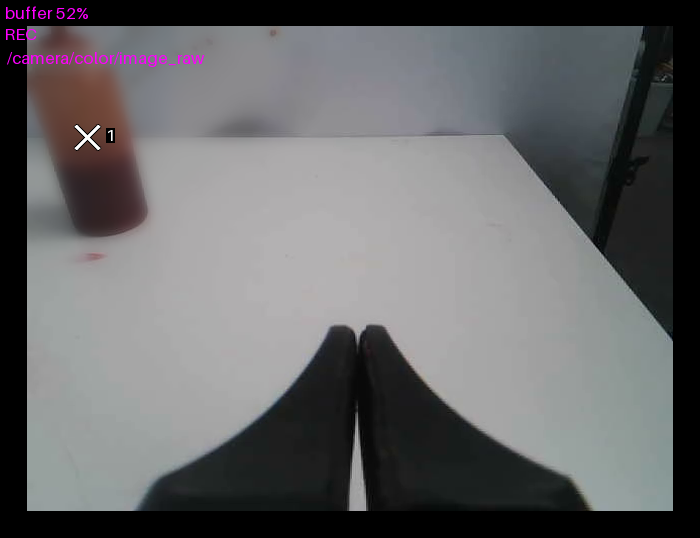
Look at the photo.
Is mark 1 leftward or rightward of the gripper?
left
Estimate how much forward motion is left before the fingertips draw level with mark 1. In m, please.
0.305 meters
